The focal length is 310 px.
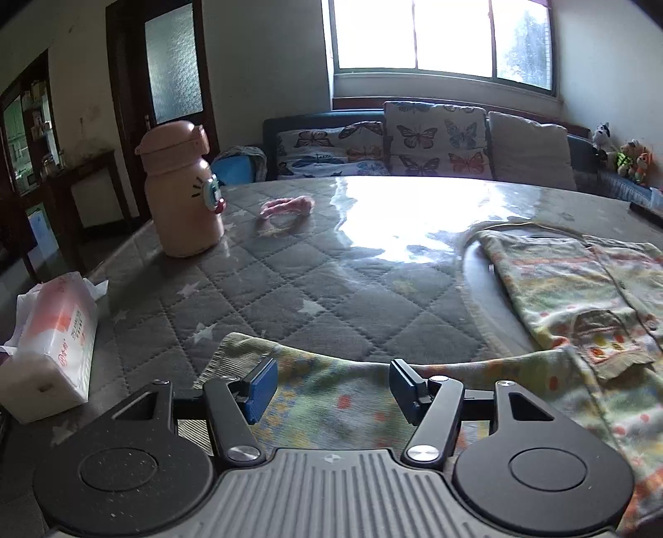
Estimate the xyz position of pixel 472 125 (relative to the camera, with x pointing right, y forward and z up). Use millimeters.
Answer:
(773, 1411, 924)

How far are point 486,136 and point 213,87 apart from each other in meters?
1.700

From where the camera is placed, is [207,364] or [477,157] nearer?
[207,364]

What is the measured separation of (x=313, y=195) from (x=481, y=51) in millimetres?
2618

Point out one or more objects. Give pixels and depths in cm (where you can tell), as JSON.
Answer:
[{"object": "small patterned garment", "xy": [572, 290], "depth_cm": 22.6}, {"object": "pink bottle", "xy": [182, 190], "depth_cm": 27.1}, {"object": "pink hair tie", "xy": [286, 207]}, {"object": "tissue pack", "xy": [54, 344]}, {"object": "grey quilted table", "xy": [290, 273], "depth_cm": 27.4}]

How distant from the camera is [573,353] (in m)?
0.154

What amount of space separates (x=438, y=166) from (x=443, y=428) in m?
1.682

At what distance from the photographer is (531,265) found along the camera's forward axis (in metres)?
0.261

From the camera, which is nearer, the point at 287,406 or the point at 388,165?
the point at 287,406

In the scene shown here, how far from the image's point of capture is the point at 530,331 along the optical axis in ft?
0.636

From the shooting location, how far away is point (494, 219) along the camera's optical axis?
35.4 centimetres

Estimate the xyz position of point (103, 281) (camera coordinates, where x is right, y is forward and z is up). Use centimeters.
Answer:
(-27.8, 29.1, 1.0)

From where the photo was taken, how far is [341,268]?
27.6 cm

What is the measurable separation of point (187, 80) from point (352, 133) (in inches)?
57.49

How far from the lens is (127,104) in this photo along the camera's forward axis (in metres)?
1.616

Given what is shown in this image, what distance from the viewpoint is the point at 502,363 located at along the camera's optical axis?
0.541 feet

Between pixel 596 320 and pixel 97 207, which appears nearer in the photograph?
pixel 596 320

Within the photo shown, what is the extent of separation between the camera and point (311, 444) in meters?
0.144
